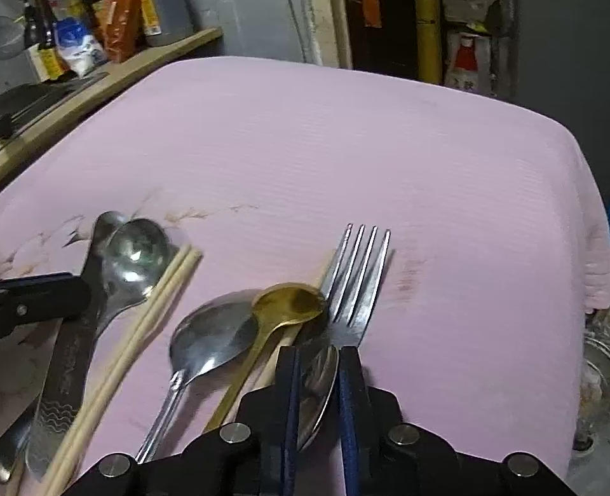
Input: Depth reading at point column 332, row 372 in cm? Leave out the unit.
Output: 12.1
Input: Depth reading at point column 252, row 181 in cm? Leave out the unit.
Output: 23.2
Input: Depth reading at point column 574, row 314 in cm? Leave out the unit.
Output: 13.8
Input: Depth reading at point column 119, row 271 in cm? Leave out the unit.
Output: 18.3
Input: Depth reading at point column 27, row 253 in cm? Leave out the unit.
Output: 22.9
